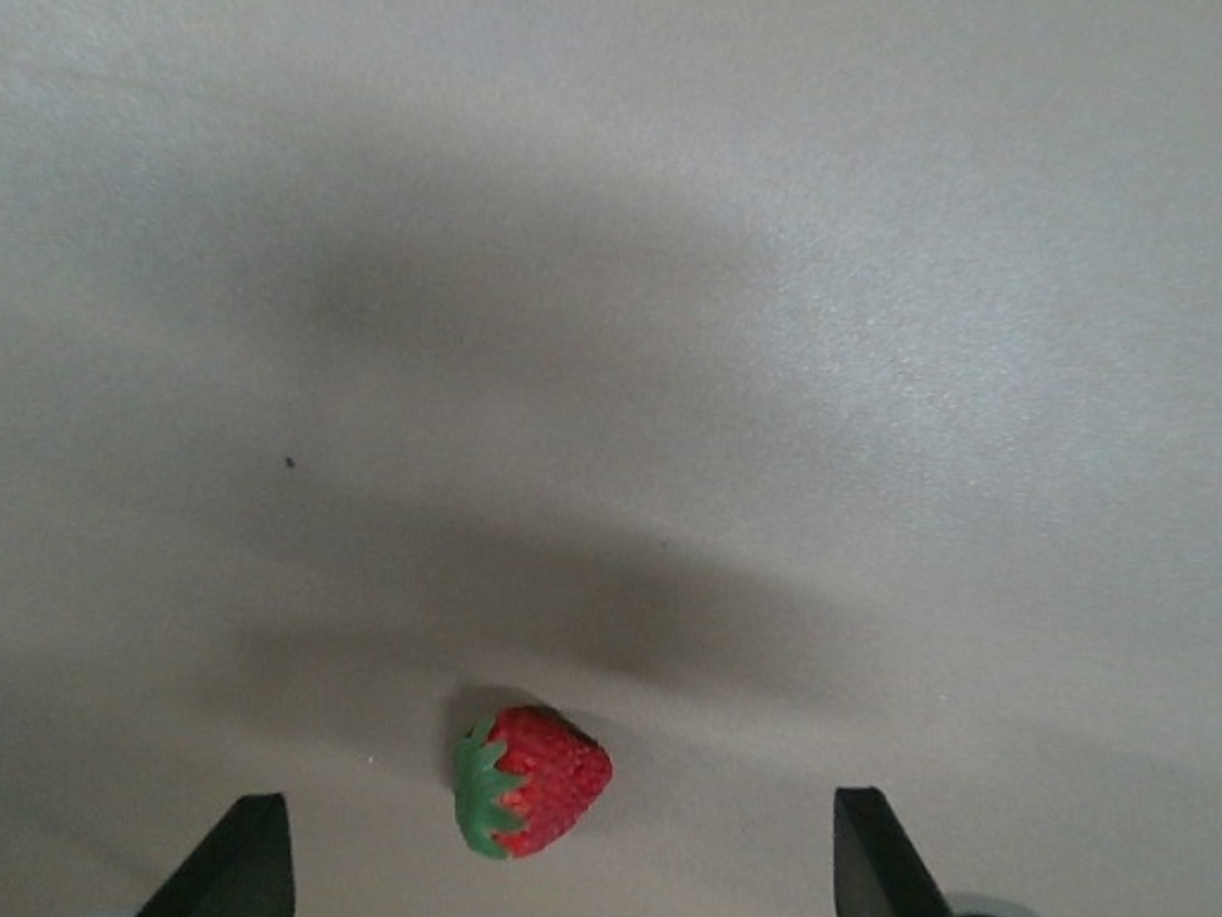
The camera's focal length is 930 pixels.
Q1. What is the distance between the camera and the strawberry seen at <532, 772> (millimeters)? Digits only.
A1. 195

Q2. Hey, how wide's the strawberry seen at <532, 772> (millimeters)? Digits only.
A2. 32

